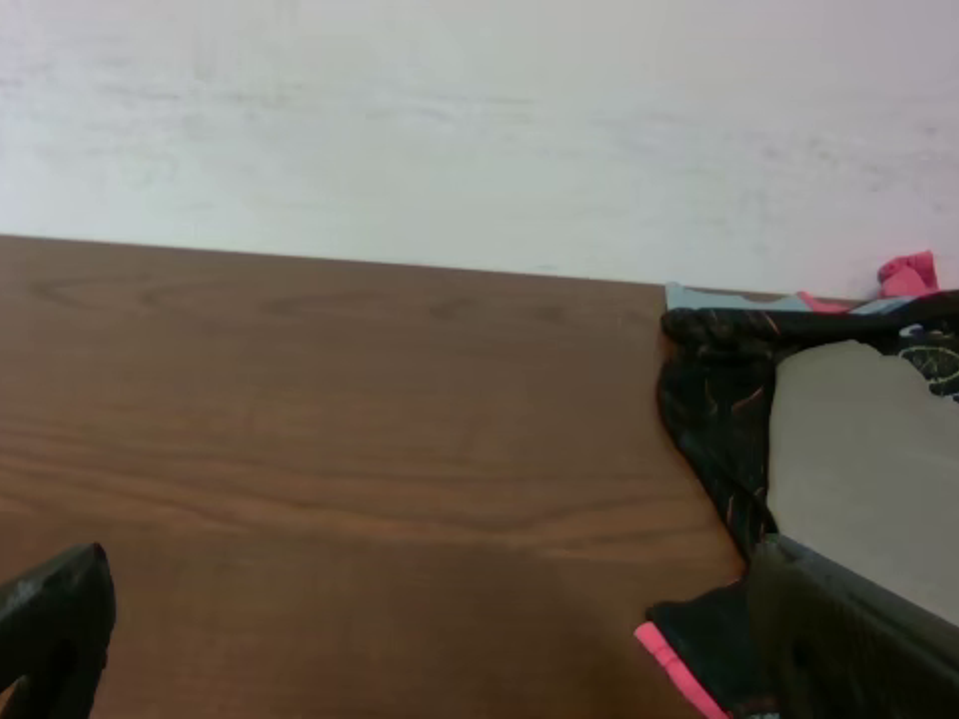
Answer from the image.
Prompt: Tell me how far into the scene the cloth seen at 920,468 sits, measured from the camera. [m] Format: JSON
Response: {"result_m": 0.353}

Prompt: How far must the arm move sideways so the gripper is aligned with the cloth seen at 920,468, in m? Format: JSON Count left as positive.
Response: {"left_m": -0.271}

